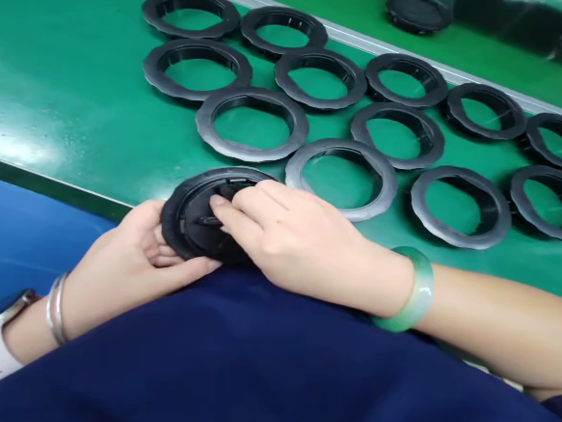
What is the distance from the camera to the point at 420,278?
0.229 m

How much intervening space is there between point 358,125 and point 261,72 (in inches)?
6.07

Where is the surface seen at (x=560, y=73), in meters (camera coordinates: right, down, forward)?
(1.403, -0.896, 1.316)

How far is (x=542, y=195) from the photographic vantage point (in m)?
0.384

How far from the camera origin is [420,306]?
227 mm

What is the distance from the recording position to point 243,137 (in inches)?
12.87

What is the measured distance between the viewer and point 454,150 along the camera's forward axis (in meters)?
0.385

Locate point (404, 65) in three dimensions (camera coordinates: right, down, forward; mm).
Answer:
(172, -266, 371)

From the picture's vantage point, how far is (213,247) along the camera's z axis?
27.7 centimetres

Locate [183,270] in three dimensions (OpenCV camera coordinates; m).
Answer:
(-0.076, 0.059, 0.254)

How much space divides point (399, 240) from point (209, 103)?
28.3cm

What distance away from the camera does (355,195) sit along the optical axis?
0.340 meters

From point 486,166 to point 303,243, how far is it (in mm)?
334

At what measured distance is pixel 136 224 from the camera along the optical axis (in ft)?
0.779

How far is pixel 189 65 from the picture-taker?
32.9 cm

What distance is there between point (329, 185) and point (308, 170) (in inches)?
1.26
